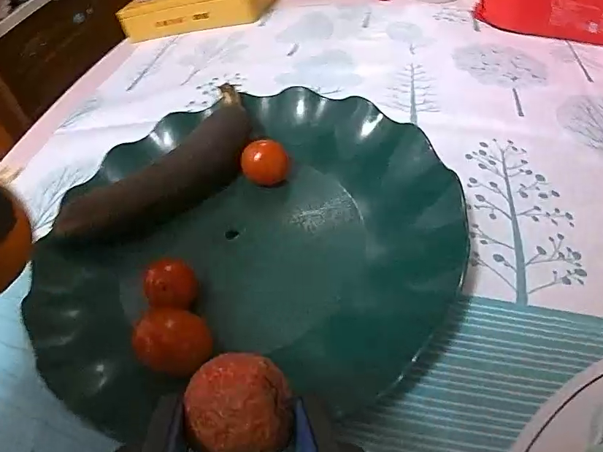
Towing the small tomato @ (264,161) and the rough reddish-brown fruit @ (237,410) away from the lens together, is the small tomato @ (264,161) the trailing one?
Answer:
No.
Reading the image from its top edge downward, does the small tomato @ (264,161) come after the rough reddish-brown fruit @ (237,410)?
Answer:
No.
